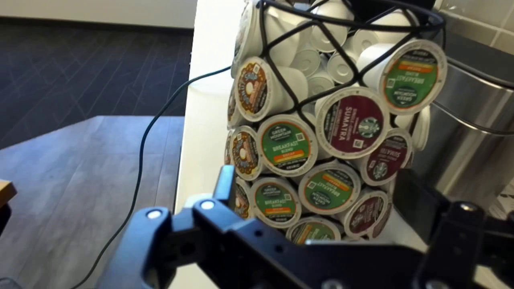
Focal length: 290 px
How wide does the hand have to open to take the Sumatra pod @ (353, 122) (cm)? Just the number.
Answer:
4.8
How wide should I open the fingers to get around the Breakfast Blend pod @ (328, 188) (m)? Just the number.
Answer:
0.049
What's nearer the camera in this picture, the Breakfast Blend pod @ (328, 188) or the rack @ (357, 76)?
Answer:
rack
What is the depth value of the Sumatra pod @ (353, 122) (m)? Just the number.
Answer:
0.196
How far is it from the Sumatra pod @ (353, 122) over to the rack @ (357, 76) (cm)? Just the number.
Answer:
3.1
